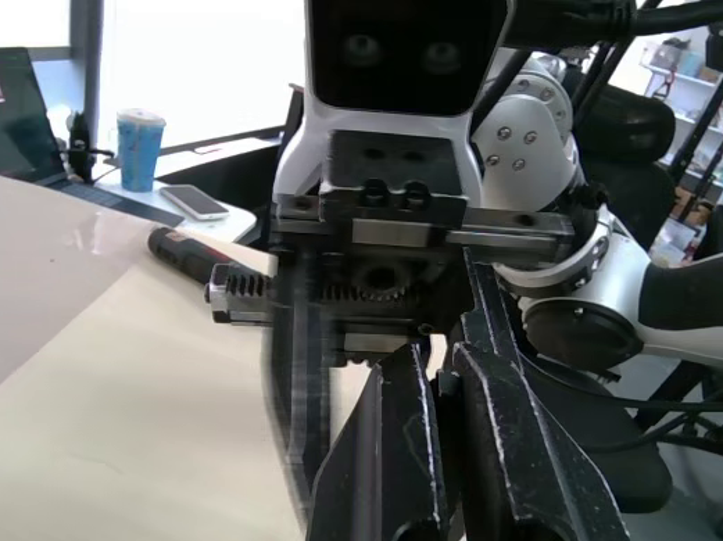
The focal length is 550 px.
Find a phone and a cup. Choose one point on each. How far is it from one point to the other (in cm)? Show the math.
Phone: at (197, 203), depth ≈ 101.7 cm
Cup: at (132, 143), depth ≈ 98.4 cm
Offset across the image ≈ 14.8 cm
Depth offset = 101.7 - 98.4 = 3.3 cm
Total distance = √(offset across the image² + depth offset²) = √(14.8² + 3.3²) = 15.2 cm
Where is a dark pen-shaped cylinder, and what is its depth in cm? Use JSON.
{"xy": [186, 250], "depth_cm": 56.5}
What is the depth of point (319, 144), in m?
0.140
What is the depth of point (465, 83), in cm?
13.3
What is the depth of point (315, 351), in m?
0.120
